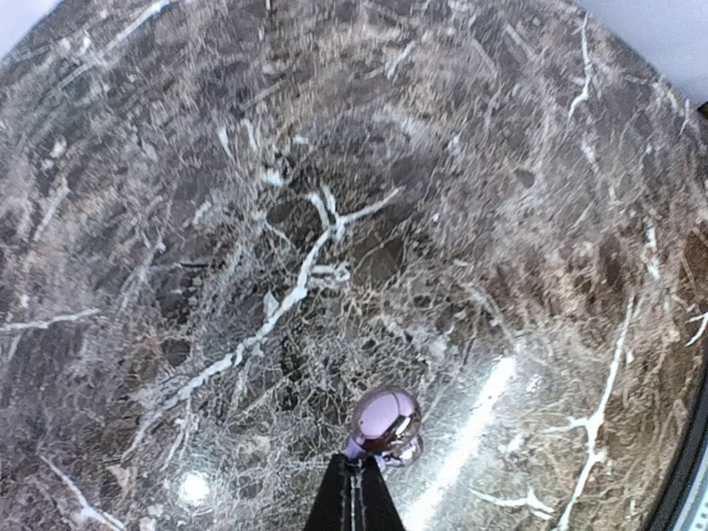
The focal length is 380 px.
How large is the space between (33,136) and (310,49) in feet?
0.727

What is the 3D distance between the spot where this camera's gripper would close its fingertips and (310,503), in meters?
0.118

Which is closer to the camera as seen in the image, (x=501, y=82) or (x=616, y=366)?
(x=616, y=366)

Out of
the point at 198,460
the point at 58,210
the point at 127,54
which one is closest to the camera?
the point at 198,460

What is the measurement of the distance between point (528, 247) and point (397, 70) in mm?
153

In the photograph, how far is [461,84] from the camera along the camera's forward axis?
251 millimetres

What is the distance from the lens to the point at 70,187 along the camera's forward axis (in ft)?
0.668

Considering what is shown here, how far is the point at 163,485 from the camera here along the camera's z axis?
17.3 cm

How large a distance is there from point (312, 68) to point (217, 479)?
267mm

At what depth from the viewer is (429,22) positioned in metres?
0.264

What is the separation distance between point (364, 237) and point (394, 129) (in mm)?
77

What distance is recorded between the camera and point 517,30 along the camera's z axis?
0.277 metres

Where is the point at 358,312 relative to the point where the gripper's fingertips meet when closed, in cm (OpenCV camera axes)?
(0.5, -2.9, 11.4)

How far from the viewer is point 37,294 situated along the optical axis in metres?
0.187

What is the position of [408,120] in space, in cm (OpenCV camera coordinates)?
(4.3, -9.7, 23.8)

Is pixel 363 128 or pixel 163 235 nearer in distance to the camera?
pixel 163 235

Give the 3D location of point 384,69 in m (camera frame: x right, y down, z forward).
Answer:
(0.028, -0.141, 0.246)

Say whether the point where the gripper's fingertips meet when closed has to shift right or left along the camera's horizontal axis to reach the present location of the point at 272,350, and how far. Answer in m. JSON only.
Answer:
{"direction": "left", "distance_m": 0.041}

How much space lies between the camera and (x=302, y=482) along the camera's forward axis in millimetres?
183

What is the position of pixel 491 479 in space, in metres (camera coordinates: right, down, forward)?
(0.088, 0.128, 0.192)

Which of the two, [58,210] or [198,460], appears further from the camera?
[58,210]

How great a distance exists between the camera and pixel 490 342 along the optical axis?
211mm

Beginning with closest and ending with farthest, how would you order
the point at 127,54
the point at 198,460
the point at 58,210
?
the point at 198,460 → the point at 58,210 → the point at 127,54

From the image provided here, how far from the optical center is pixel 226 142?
8.70 inches

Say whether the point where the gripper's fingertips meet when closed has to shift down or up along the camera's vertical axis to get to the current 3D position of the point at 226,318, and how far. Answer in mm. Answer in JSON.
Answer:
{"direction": "up", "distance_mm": 26}

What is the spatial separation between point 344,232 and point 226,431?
12.9cm

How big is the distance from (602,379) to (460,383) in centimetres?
11.2
